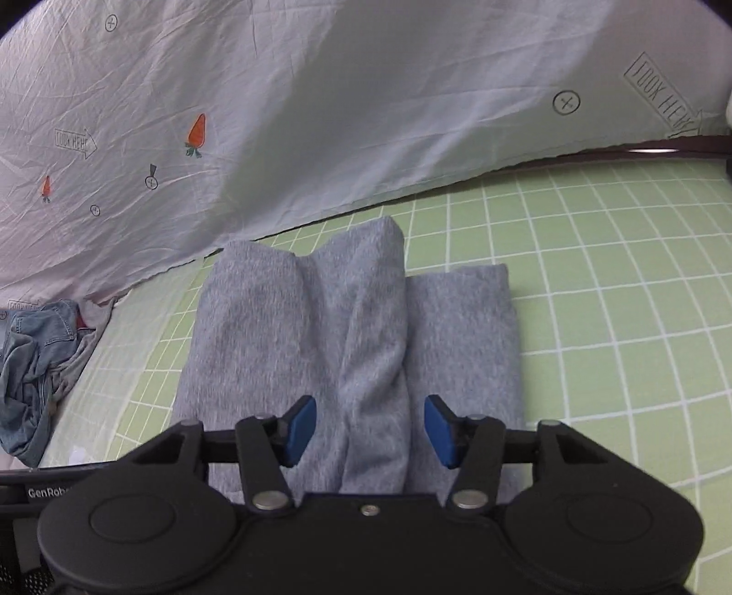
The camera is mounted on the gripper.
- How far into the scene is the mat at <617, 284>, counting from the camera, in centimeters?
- Estimated at 19.7 cm.
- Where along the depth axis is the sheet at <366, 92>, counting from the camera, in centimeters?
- I'd say 29.5 cm.
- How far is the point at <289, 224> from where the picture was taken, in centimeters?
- Looks like 43.1 cm.
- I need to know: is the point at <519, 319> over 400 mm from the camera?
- No.
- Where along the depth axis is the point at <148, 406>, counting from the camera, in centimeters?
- Close to 31.3 cm.
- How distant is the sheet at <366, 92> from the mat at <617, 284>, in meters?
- Looks like 0.291 m.
